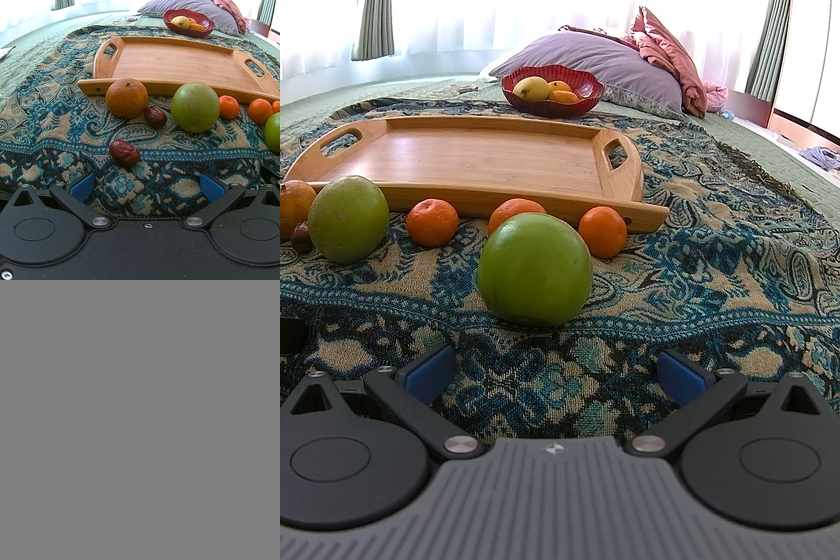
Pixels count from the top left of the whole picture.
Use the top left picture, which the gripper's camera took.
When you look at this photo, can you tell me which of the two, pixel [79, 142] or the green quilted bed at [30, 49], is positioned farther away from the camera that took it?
green quilted bed at [30, 49]
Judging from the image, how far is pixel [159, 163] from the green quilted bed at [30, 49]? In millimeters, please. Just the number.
674
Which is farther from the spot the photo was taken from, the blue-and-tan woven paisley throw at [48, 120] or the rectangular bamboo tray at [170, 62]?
rectangular bamboo tray
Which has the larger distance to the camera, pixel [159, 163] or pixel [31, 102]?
pixel [31, 102]
